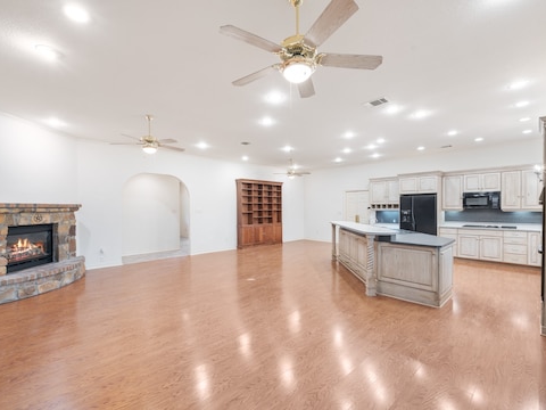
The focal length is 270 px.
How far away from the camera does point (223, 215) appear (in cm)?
879

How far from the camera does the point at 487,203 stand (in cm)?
682

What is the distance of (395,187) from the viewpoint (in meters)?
8.35

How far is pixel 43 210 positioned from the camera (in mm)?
4760

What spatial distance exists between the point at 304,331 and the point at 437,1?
3233 millimetres

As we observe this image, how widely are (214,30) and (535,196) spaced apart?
7.72 meters

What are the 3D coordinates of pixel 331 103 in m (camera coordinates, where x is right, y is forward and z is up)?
(0.88, 4.09, 1.53)

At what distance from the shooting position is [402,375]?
223cm

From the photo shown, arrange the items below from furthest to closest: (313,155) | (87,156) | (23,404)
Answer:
(313,155) > (87,156) > (23,404)

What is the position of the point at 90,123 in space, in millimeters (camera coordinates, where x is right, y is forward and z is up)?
(-3371, 4902, 1500)

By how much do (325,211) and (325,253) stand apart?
3032 millimetres

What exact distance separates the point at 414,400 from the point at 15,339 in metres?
3.84

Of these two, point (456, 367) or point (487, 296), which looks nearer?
point (456, 367)

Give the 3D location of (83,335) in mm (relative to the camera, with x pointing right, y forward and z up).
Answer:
(-2090, 2929, -1434)

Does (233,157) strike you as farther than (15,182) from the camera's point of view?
Yes

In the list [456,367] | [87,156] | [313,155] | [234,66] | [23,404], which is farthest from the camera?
[313,155]

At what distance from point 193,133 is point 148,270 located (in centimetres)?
317

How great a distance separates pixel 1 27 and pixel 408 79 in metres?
4.14

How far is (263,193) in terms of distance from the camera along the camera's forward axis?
9.87m

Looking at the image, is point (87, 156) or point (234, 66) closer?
point (234, 66)

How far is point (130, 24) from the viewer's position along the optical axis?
228cm

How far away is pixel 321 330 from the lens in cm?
303

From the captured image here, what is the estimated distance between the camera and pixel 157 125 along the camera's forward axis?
199 inches
